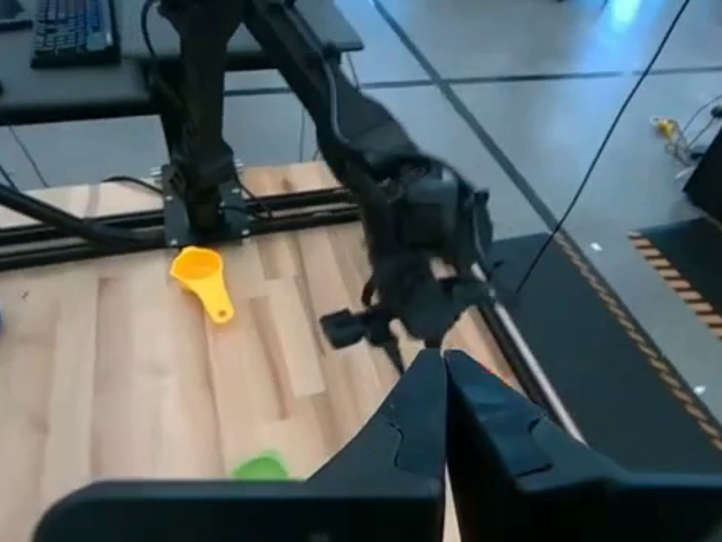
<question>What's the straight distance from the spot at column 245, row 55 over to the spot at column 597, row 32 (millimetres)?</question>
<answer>3745 millimeters</answer>
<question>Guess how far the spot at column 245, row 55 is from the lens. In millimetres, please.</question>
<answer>867 millimeters</answer>
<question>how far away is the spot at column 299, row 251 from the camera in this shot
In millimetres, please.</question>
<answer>846 millimeters</answer>
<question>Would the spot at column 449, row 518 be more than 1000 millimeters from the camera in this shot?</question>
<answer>no</answer>
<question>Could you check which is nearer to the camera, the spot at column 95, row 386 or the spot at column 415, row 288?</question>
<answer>the spot at column 415, row 288</answer>
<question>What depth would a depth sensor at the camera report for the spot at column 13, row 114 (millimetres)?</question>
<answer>975 millimeters</answer>
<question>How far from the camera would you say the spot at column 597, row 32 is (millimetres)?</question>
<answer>3756 millimeters</answer>
